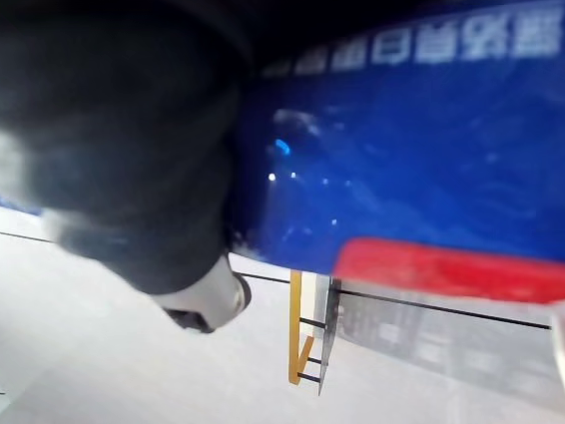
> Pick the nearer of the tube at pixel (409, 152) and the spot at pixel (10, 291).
The tube at pixel (409, 152) is in front.
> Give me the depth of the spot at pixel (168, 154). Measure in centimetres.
That's 5 cm.
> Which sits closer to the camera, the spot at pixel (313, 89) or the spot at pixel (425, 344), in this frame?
I'd say the spot at pixel (313, 89).
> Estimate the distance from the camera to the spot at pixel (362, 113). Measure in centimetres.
It's about 6 cm away.
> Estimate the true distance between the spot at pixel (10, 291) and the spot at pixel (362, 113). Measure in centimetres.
Looks like 117 cm.
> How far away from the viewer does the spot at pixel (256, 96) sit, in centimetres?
7 cm, roughly.
